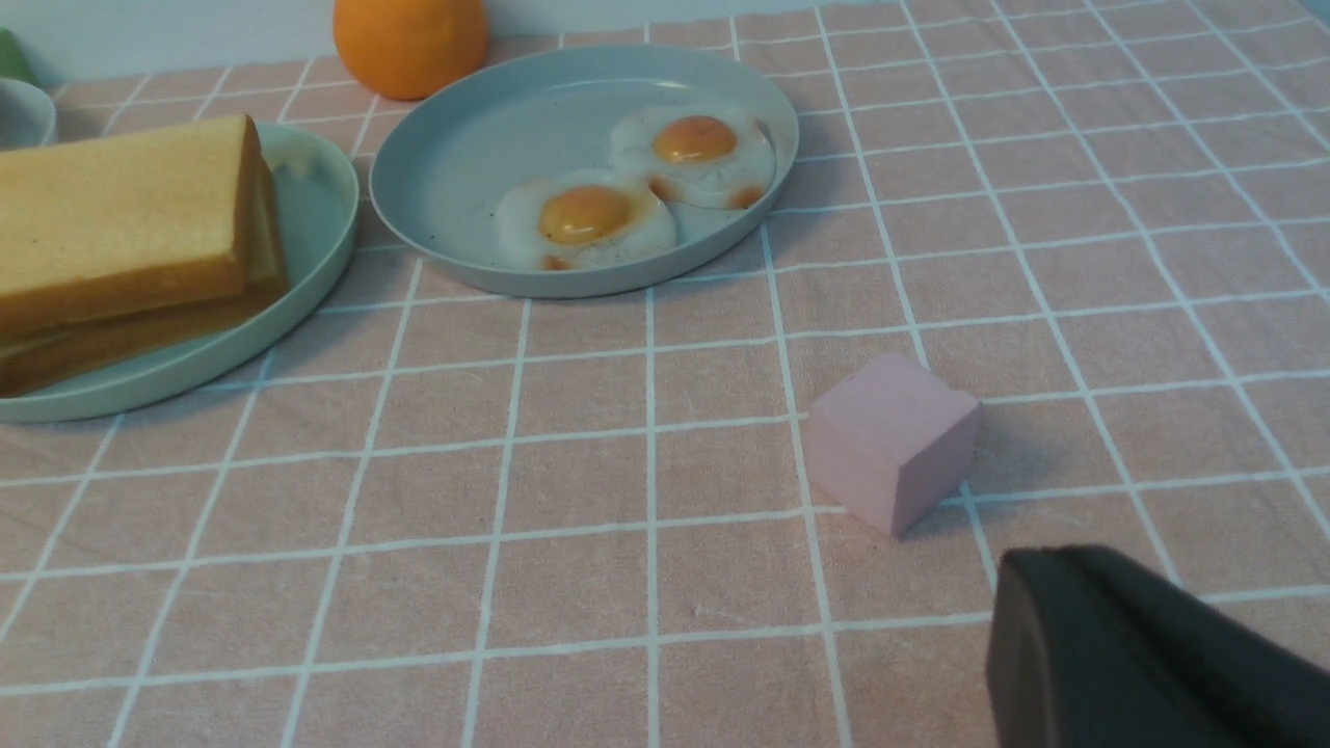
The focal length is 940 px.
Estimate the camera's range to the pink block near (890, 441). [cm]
Approximately 26 centimeters.

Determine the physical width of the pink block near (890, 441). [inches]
Approximately 2 inches.

